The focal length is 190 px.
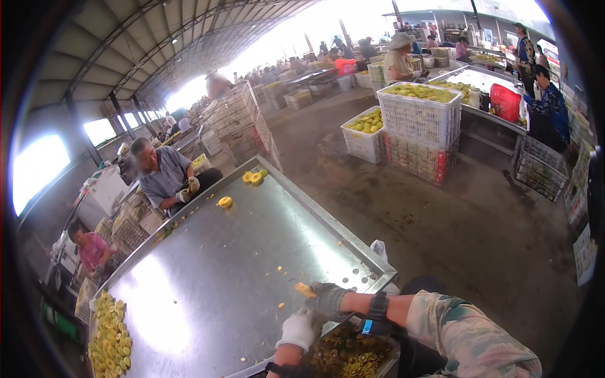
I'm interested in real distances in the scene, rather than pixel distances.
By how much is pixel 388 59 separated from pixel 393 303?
5.688 ft

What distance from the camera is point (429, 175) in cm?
106.7

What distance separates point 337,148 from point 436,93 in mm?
962

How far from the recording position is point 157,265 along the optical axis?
0.785 m

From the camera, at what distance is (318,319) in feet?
1.257

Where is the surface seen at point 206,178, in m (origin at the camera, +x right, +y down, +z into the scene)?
(-0.732, -0.121, 1.238)

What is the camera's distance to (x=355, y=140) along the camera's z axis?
53.12 inches

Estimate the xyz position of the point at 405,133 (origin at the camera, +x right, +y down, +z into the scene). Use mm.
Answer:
(588, -374, 1027)

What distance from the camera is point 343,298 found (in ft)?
1.184

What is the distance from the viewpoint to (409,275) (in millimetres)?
738

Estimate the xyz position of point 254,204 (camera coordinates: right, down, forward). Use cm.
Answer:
(-26.3, 4.3, 90.5)

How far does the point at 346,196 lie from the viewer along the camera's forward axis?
4.089 feet

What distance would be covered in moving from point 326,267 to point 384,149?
1.045 meters

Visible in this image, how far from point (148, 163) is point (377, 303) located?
1429 mm

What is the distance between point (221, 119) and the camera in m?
1.247

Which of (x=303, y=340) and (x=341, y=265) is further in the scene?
(x=341, y=265)

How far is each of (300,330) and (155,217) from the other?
2318 mm

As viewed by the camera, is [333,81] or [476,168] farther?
[333,81]

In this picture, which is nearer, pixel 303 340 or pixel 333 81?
pixel 303 340

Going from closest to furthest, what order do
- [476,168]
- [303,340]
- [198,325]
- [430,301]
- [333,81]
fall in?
[430,301] → [303,340] → [198,325] → [476,168] → [333,81]

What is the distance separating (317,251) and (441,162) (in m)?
0.881

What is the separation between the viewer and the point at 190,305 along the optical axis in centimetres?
56.7

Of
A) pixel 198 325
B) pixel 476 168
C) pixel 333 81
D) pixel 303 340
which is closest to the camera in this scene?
pixel 303 340
